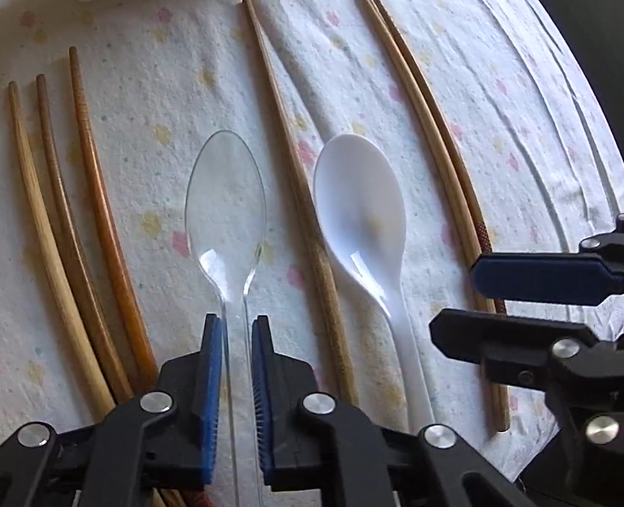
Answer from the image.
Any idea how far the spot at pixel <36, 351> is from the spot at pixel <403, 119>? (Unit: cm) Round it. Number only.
18
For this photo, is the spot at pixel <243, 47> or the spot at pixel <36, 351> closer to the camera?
spot at pixel <36, 351>
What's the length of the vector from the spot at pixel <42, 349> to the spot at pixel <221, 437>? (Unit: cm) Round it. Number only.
7
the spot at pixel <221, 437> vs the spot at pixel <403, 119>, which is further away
spot at pixel <403, 119>
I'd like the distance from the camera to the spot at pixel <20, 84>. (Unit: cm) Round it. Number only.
12
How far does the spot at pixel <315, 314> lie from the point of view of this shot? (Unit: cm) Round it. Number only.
15
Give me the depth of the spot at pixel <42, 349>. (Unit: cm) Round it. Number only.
11
